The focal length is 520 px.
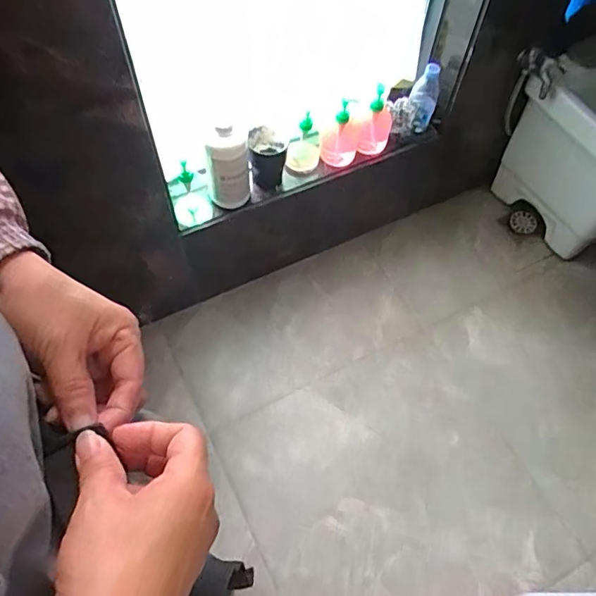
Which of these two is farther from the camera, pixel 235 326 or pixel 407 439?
pixel 235 326

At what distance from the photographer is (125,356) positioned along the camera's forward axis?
31.0 centimetres

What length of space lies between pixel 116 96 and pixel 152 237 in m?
0.318

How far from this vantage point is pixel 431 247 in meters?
1.422

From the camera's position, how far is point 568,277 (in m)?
1.447

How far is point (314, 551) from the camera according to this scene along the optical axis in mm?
1085

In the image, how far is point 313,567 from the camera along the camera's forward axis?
107.5 centimetres

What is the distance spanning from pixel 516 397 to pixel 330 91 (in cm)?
78.5

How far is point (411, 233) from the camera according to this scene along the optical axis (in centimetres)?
144.4

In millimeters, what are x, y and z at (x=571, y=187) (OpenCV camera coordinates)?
(680, -274, 1299)

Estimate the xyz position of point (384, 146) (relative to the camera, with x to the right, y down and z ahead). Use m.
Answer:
(0.199, -0.351, 1.207)

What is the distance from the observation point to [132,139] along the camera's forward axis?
0.858 meters

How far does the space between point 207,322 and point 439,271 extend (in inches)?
24.48

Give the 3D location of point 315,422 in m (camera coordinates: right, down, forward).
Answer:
(0.042, 0.290, 1.220)

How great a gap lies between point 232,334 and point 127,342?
102.3 centimetres

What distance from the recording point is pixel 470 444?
1151 mm

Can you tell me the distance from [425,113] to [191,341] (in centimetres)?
77.2

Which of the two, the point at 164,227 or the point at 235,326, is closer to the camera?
the point at 164,227

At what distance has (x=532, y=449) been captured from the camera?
114.7cm

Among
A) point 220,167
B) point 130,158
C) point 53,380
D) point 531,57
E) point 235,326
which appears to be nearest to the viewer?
point 53,380

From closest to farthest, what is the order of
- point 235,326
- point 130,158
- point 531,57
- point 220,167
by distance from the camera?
point 130,158 → point 220,167 → point 531,57 → point 235,326

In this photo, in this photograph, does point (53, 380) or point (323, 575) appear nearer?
point (53, 380)

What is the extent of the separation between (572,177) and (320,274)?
66.3 cm
